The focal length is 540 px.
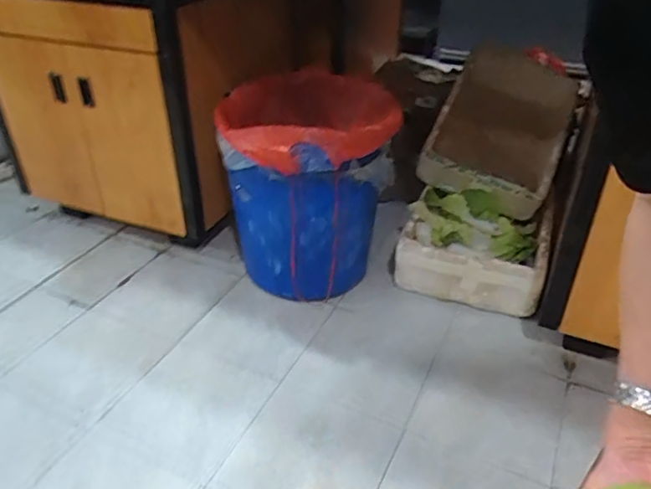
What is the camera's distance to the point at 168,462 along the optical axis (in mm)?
1082

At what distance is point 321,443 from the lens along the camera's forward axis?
3.731ft

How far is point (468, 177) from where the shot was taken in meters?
1.59

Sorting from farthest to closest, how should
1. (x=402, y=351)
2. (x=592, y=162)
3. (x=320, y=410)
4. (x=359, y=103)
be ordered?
(x=359, y=103), (x=402, y=351), (x=320, y=410), (x=592, y=162)

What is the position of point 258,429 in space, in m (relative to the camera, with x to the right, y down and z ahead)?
(-0.144, 0.394, 1.162)

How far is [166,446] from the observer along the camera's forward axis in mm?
1108

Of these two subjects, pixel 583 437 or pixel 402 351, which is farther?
pixel 402 351

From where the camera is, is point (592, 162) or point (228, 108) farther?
point (228, 108)

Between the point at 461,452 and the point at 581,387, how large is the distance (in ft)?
1.13

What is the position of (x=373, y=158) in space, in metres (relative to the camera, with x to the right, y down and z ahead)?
(0.114, -0.203, 1.289)

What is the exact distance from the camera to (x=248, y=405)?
120.9 centimetres

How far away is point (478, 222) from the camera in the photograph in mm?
1568

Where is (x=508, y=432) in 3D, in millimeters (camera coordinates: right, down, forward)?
(389, 400, 1158)

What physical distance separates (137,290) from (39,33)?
718 mm

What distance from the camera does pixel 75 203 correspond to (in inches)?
68.48

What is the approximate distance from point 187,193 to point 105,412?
0.67 m

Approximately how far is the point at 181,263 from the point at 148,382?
440 mm

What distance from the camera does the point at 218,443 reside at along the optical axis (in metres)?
1.12

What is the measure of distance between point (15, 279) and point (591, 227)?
1.50 m

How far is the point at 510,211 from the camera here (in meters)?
1.61

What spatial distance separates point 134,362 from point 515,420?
889 mm

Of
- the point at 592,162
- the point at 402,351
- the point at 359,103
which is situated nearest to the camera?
the point at 592,162

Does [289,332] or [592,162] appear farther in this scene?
[289,332]
